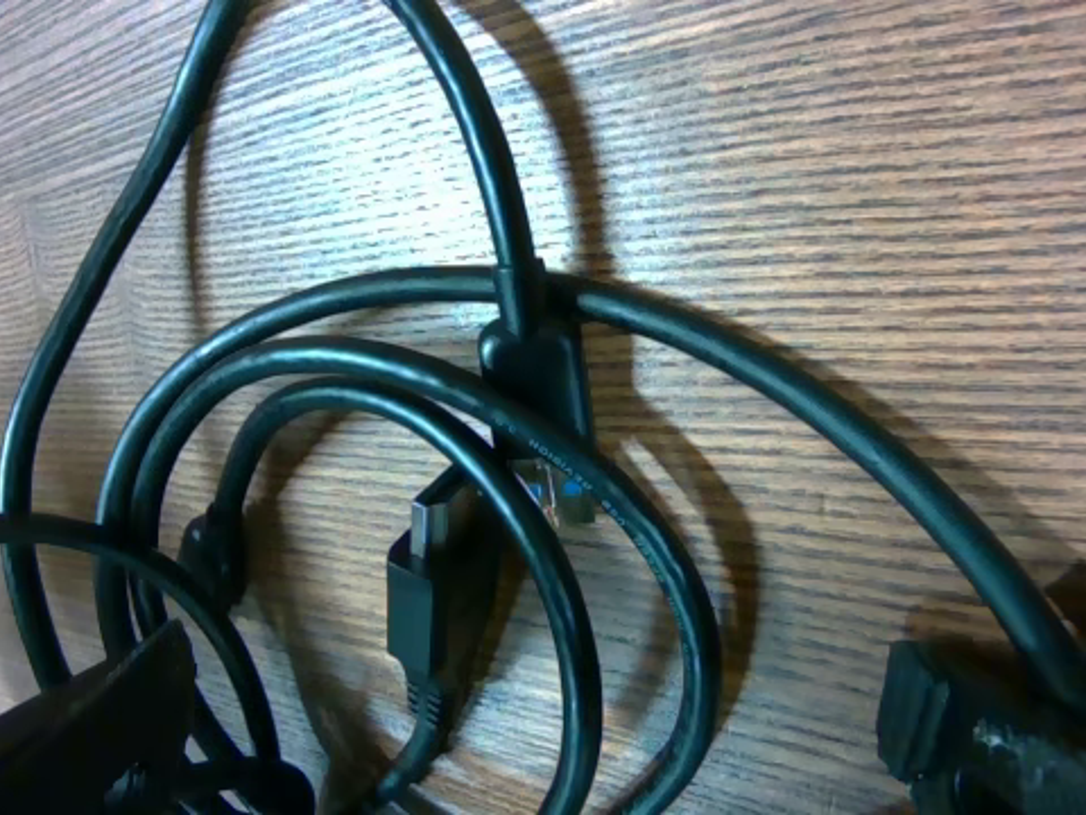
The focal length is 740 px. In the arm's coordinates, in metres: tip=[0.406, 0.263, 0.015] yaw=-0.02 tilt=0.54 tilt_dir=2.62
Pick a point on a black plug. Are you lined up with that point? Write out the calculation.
Black plug: at (435, 594)
Where the gripper would land: (598, 624)
Offset right in the image: about -0.025 m
Offset up in the image: about 0.001 m
Image right, in the arm's axes = (cos(yaw), sin(yaw)) = (cos(-0.02), sin(-0.02)) = (1.000, -0.020)
Image up, in the arm's axes = (-sin(yaw), cos(yaw)) = (0.020, 1.000)
Move = offset right * image right + offset up * image up = -0.025 * (1.000, -0.020) + 0.001 * (0.020, 1.000) = (-0.025, 0.002) m
Target = tip + move = (0.406, 0.263) + (-0.025, 0.002) = (0.381, 0.265) m
Length of the move = sqrt((-0.025)^2 + 0.002^2) = 0.025 m
Lined up (within 0.02 m)? 0.025 >= 0.02, so no
